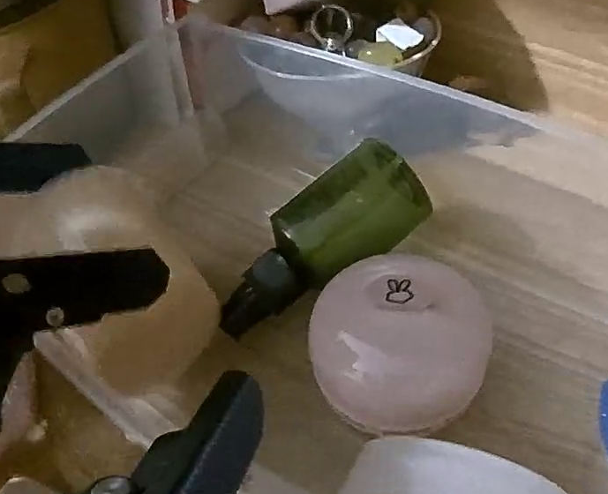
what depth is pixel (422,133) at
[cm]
It's roughly 21.3 cm from the lens.
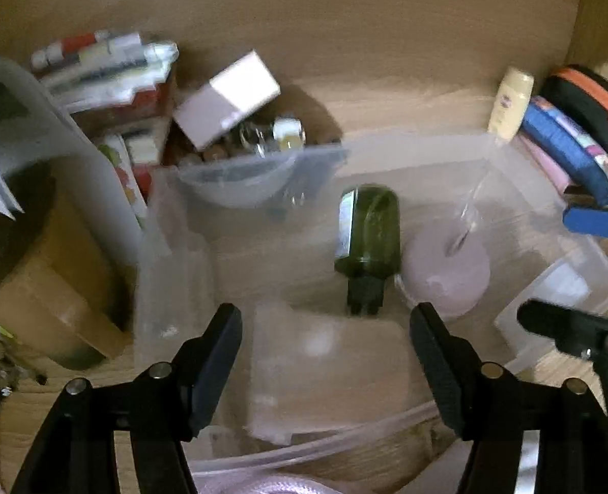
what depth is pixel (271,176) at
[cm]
It's roughly 19.5 cm from the lens.
